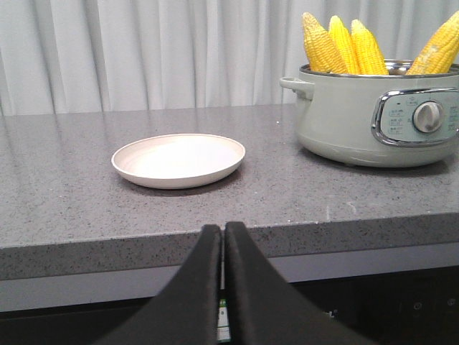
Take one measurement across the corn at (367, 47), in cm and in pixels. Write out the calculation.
True size ≈ 4.1 cm
Edge pixels: (355, 51), (378, 44)
Size in pixels = √((378 - 355)² + (51 - 44)²) = 24 px
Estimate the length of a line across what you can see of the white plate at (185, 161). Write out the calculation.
True size ≈ 18.6 cm
Edge pixels: (111, 161), (241, 161)
Size in pixels = 241 - 111 = 130 px
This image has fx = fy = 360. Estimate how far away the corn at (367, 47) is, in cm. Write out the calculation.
Depth = focal length × true size / size in pixels = 360 × 4.1 / 24 = 61.5 cm
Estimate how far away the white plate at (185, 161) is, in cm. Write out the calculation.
Depth = focal length × true size / size in pixels = 360 × 18.6 / 130 = 51.5 cm
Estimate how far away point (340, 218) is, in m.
0.393
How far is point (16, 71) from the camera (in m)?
0.908
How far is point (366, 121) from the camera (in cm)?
47.4
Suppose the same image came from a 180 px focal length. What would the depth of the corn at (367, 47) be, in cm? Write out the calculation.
Depth = focal length × true size / size in pixels = 180 × 4.1 / 24 = 30.7 cm
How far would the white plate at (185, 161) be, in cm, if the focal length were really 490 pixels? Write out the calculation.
Depth = focal length × true size / size in pixels = 490 × 18.6 / 130 = 70.1 cm
